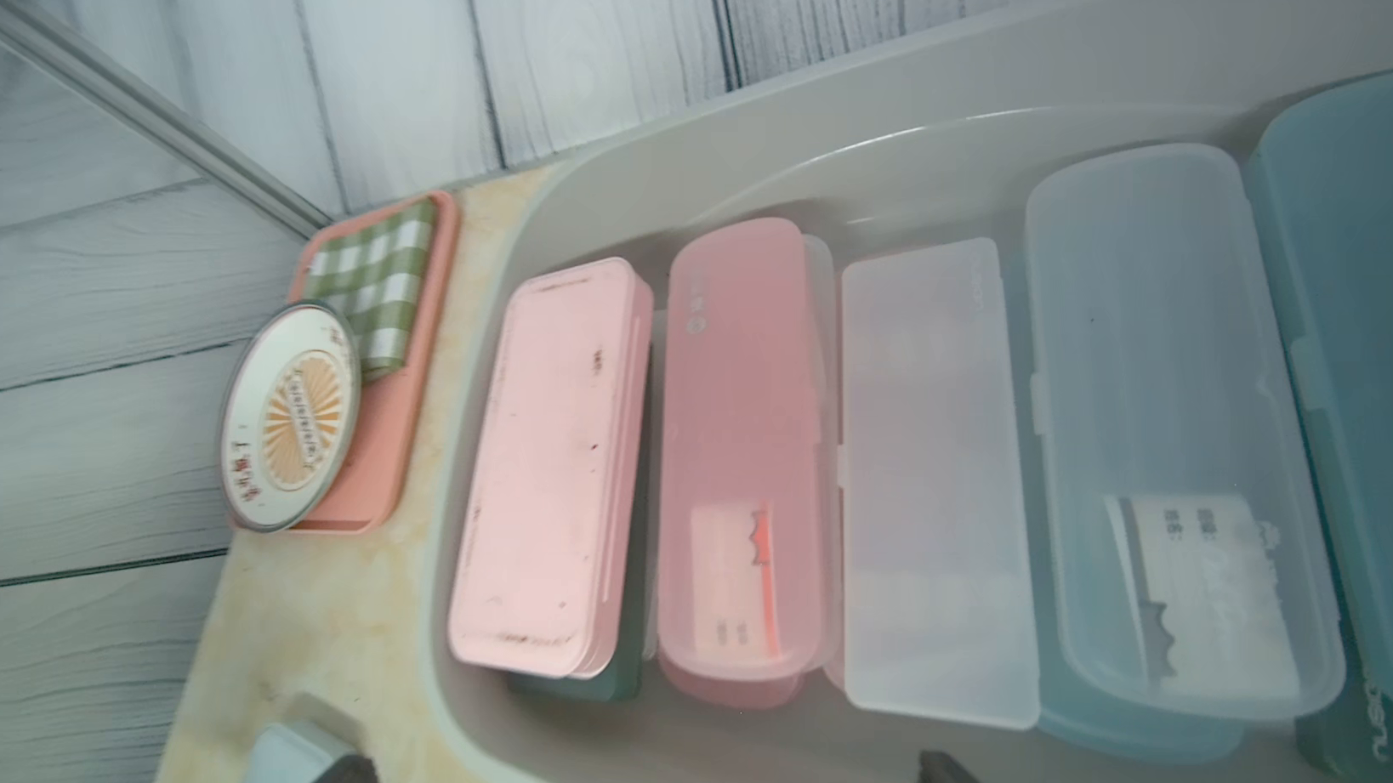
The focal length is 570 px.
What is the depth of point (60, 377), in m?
0.496
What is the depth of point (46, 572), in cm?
48.9
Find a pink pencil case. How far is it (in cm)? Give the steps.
Pixel: (557, 456)
Edges: (526, 672), (586, 264)
Size in pixels = sqrt((586 - 526)^2 + (672 - 264)^2) = 412 px
Physical size: about 19.0 cm
Distance = focal length * physical size / size in pixels = 570 * 19.0 / 412 = 26.3 cm
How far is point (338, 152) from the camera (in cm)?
56.8
